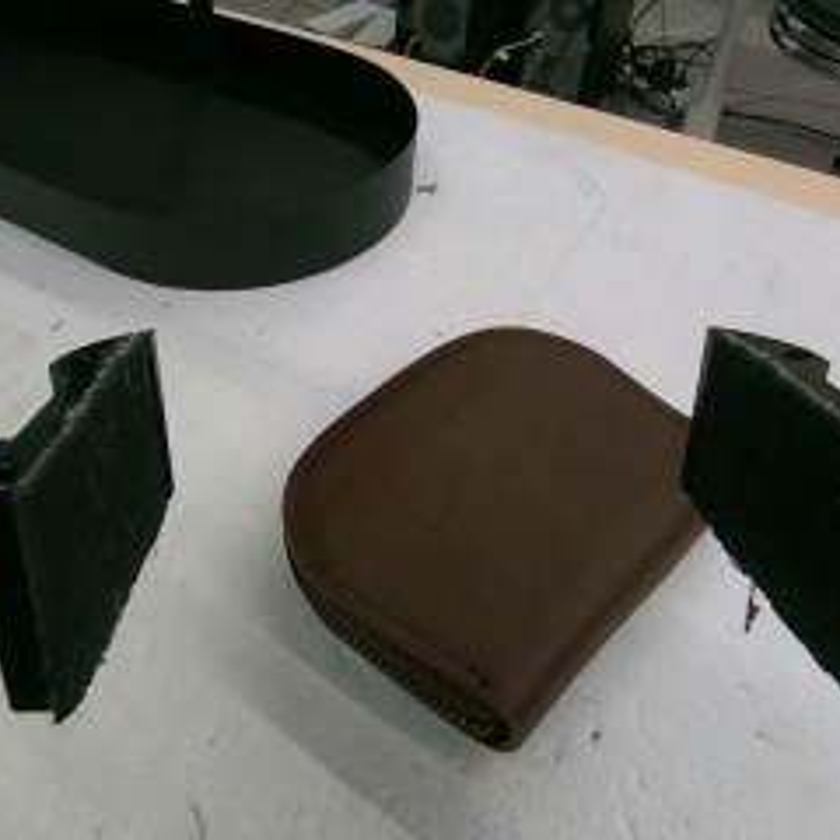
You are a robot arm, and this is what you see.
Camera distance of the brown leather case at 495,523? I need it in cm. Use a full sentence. Judging by eye, the brown leather case at 495,523 is 17.7 cm from the camera.
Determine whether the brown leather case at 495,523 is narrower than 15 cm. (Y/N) Y
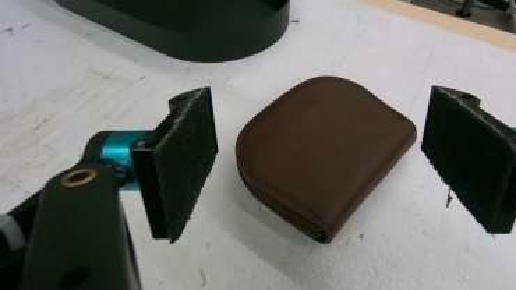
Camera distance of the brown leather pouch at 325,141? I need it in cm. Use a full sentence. Judging by eye, the brown leather pouch at 325,141 is 18.4 cm from the camera.
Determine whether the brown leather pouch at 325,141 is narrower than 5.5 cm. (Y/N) N
